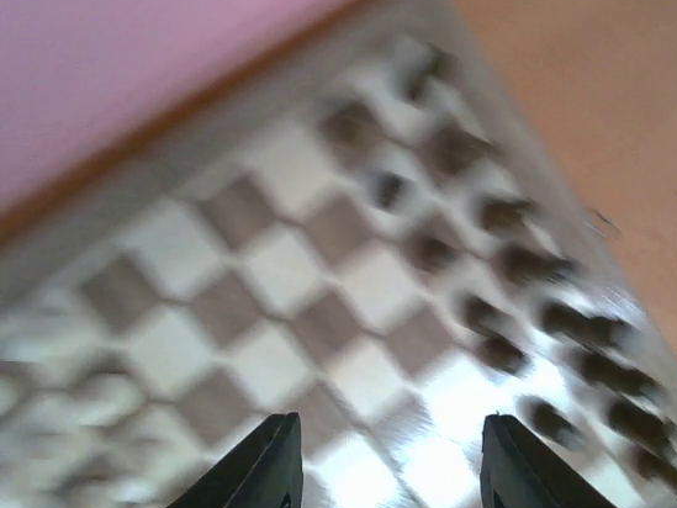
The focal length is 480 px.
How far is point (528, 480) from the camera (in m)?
0.067
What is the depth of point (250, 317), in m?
0.205
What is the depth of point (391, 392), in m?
0.217
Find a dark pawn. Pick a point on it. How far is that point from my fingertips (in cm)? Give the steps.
Where the fingertips would meet: pixel (393, 443), depth ≈ 9.5 cm
Dark pawn: pixel (645, 428), depth ≈ 20.9 cm
Forward = object depth − fingertip depth = 20.9 − 9.5 = 11.4 cm
Right of the fingertips ≈ 11.1 cm
Down from the fingertips ≈ 3.5 cm
Straight-line distance = √(forward² + right² + down²) = √(11.4² + 11.1² + 3.5²) = 16.3 cm
